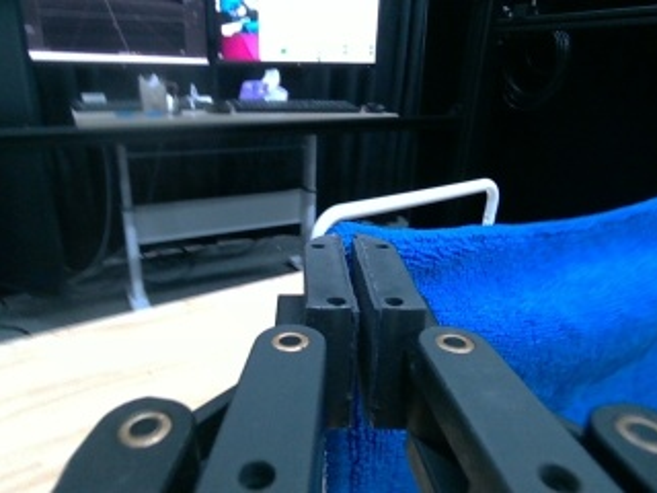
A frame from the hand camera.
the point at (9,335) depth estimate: 4.7 feet
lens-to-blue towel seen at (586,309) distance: 0.6 feet
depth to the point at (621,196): 4.2 feet
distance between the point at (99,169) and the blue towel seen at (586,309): 6.4 feet
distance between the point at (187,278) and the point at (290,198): 1.9 feet
